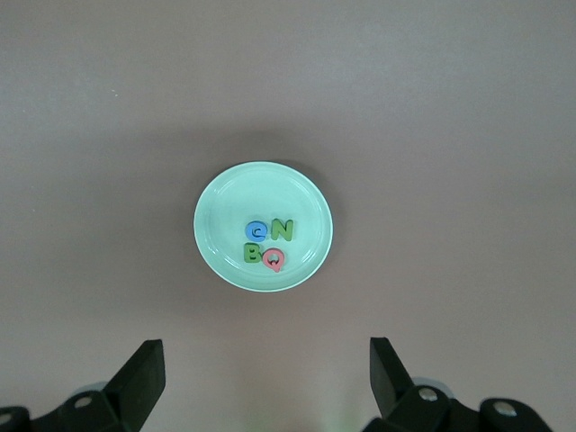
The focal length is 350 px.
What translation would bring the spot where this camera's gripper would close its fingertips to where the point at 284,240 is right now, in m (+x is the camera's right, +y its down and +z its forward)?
(0.003, -0.025, 0.360)

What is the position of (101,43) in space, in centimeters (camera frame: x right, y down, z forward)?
(-24.6, -22.7, 45.0)

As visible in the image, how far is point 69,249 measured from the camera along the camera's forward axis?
1.801ft

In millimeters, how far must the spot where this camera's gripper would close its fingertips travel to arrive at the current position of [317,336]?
443

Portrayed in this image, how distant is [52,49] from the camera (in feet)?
1.49

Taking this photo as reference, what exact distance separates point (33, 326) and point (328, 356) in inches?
20.26

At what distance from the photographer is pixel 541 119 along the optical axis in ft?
1.50

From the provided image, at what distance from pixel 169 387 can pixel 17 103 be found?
0.52 meters

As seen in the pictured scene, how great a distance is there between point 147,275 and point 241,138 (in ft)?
0.89

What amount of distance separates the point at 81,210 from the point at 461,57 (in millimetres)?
575

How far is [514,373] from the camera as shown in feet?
1.93

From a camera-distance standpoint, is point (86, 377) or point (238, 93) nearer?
point (238, 93)

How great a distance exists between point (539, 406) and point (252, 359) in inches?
20.16

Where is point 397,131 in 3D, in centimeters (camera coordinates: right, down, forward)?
(14.5, -11.6, 47.1)

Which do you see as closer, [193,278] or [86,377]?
[193,278]

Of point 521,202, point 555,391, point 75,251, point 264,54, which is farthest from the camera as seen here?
point 555,391

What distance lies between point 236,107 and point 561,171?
0.46 m

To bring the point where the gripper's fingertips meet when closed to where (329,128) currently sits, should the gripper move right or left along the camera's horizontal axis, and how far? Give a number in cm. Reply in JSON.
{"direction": "right", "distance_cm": 6.5}

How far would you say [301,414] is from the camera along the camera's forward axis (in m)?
0.64

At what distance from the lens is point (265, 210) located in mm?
511

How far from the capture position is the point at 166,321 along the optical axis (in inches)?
23.02

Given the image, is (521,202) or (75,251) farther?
(75,251)

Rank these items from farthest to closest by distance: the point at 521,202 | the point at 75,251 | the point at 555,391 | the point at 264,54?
the point at 555,391, the point at 75,251, the point at 521,202, the point at 264,54

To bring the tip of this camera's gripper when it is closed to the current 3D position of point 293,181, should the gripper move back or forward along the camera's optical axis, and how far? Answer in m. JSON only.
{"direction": "forward", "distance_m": 0.328}

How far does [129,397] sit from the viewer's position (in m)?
0.12

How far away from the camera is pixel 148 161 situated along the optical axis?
1.633 ft

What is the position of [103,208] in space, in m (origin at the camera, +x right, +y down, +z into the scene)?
(-0.283, -0.014, 0.523)
